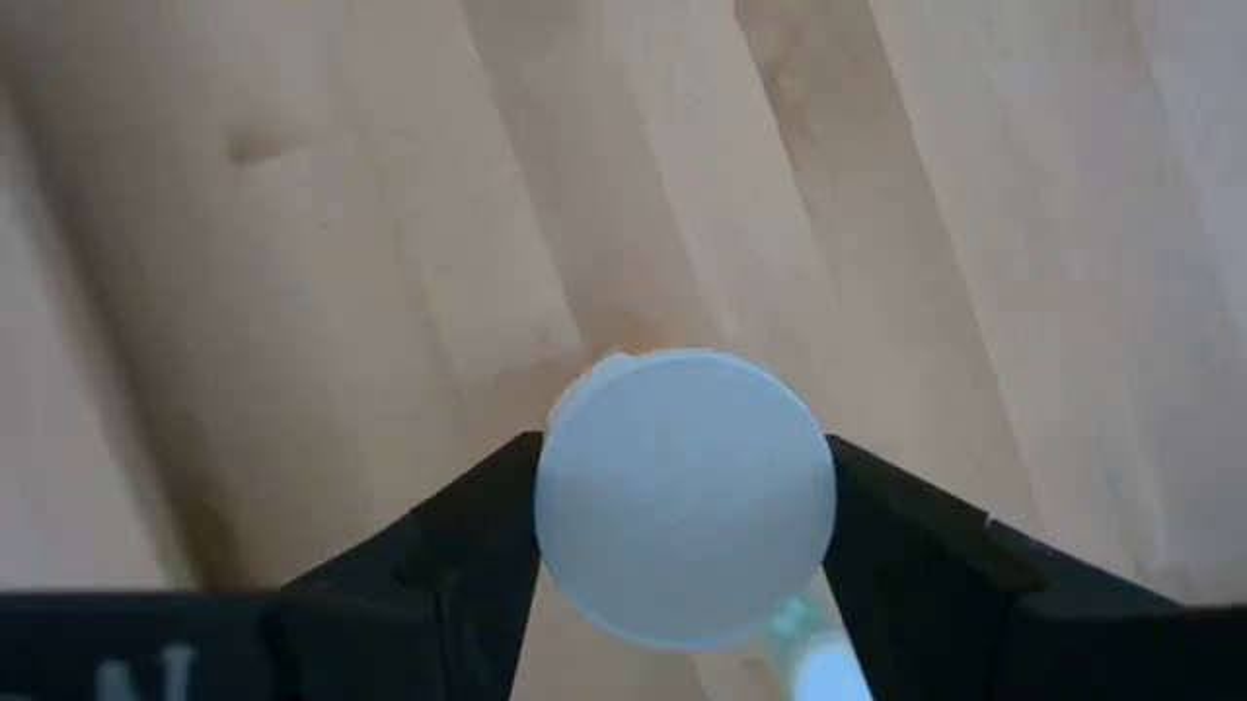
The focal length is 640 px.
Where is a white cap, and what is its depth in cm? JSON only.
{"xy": [686, 478], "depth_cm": 9.0}
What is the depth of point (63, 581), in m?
0.181
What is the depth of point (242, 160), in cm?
22.3
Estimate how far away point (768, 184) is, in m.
0.231
